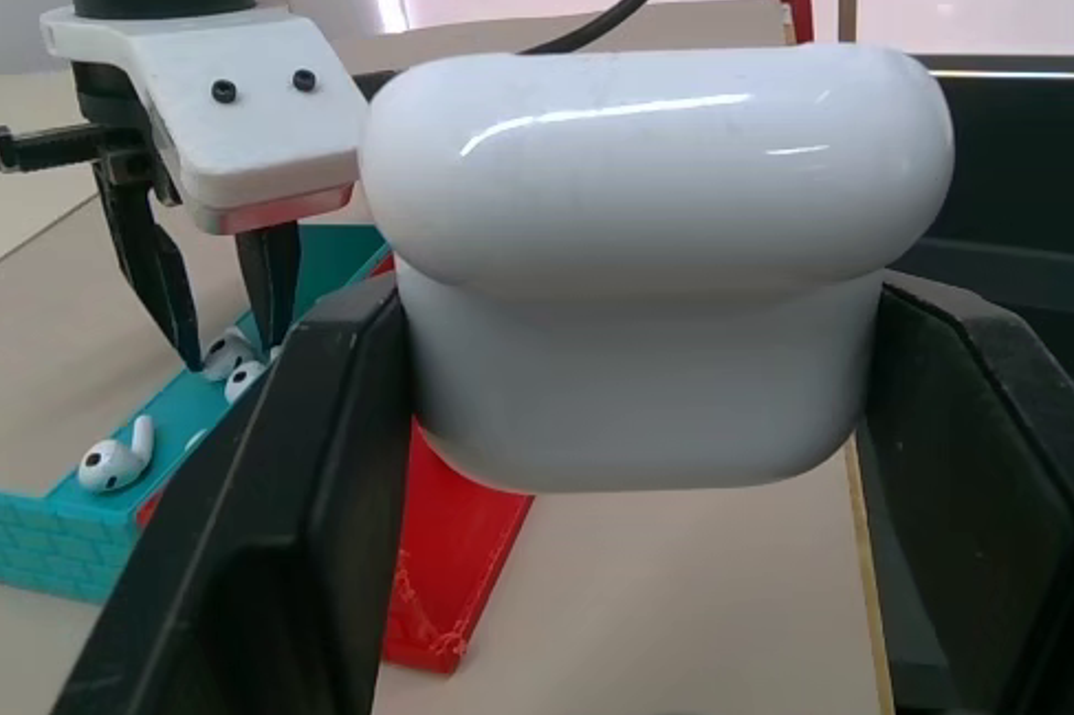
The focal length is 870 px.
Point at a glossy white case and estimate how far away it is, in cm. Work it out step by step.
Location: (661, 273)
Edge pixels: (398, 277), (893, 263)
Size in pixels = √((893 − 398)² + (277 − 263)²) = 495 px
Physical size ≈ 4.7 cm
Distance from the camera = focal length × physical size / size in pixels = 870 × 4.7 / 495 = 8.3 cm
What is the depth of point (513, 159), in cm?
7.4
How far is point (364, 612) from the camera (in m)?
0.07
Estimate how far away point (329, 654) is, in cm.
6.7
